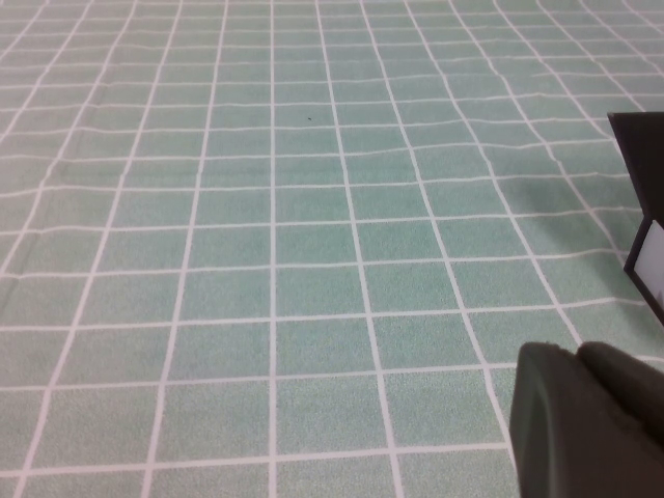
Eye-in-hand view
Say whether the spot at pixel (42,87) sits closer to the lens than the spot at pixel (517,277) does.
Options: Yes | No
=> No
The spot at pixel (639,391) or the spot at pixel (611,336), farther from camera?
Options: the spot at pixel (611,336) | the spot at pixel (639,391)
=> the spot at pixel (611,336)
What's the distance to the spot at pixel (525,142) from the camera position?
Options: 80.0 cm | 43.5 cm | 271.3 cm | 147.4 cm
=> 43.5 cm
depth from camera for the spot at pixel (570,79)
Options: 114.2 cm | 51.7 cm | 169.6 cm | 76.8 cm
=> 51.7 cm
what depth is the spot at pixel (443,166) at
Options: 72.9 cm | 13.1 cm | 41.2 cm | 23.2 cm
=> 41.2 cm
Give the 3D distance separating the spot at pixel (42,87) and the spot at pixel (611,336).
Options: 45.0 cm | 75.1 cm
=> 45.0 cm
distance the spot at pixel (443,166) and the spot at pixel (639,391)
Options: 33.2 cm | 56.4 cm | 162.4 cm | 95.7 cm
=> 33.2 cm
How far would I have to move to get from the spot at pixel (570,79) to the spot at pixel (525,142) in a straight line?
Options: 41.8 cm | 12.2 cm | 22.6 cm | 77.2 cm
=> 12.2 cm
